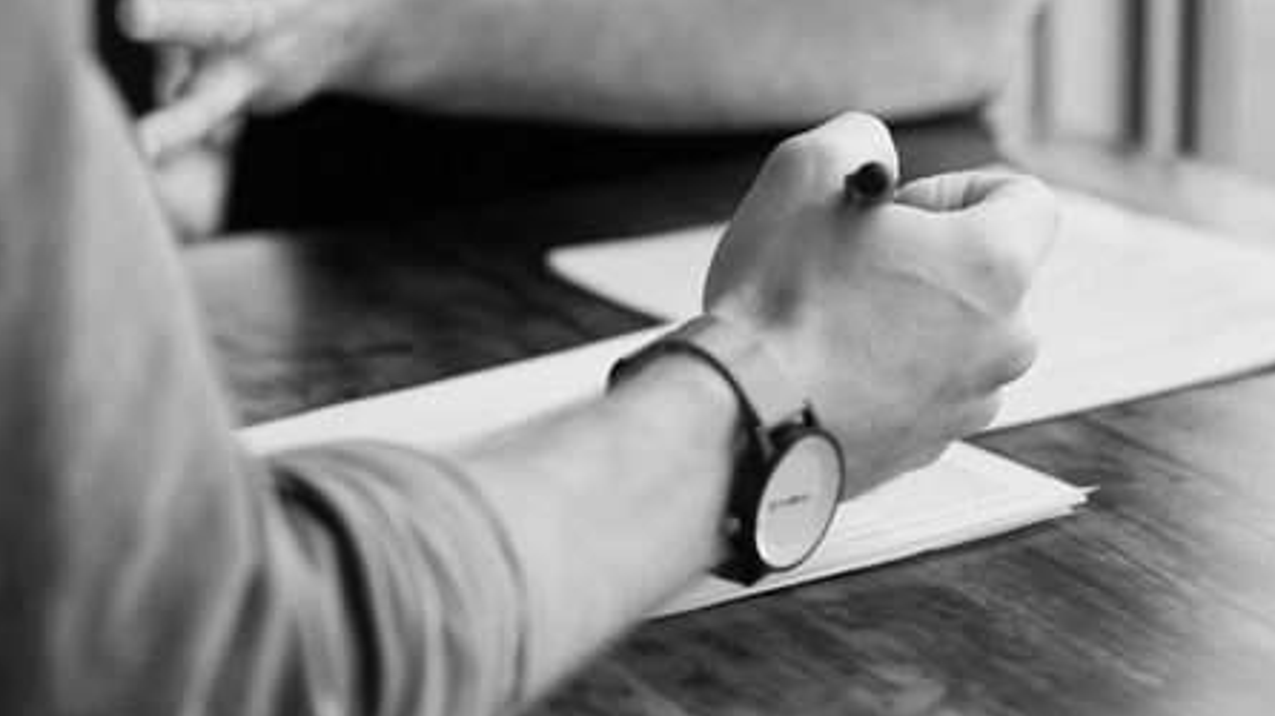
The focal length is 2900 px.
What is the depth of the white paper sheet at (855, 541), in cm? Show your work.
Edge pixels: (245, 431), (1087, 494)
Real span ≈ 34.4 cm
Apparent span = √((1087 - 245)² + (494 - 431)²) = 844 px
Depth = focal length · real span / apparent span = 2900 · 34.4 / 844 = 118.2 cm
